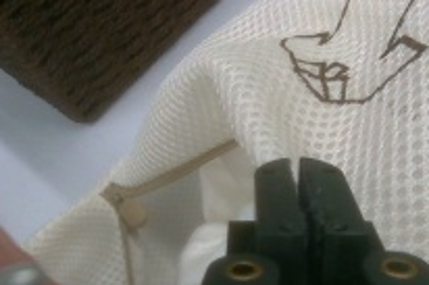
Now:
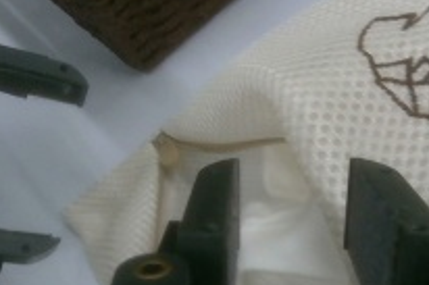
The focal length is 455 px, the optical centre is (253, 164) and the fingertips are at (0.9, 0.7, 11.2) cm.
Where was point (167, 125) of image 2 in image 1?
[116, 174]
